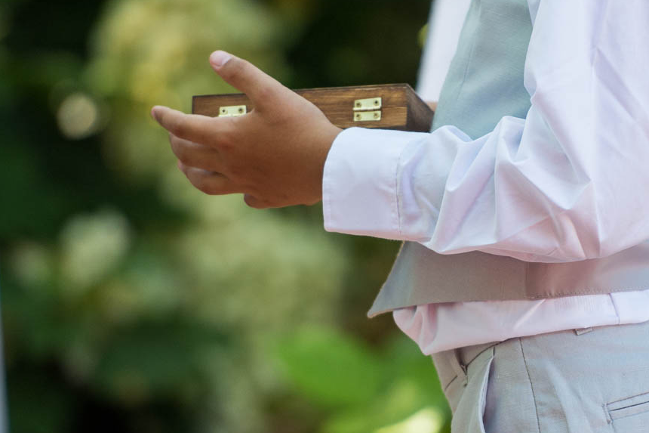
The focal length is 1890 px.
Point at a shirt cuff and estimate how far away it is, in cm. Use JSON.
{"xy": [366, 180], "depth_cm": 126.6}
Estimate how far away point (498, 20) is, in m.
1.308
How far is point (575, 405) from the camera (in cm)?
125.8
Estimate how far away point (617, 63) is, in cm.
120.7
